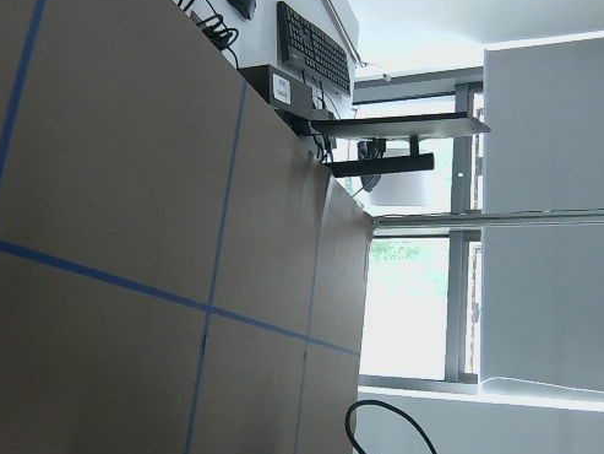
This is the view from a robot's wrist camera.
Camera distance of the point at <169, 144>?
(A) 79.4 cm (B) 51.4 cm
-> A
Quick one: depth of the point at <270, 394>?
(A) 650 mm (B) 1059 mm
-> B
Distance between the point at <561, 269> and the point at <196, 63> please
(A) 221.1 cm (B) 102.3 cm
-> A
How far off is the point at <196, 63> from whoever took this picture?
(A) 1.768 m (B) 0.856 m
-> B
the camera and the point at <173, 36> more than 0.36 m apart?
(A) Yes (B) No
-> A
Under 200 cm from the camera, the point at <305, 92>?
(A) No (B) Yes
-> B
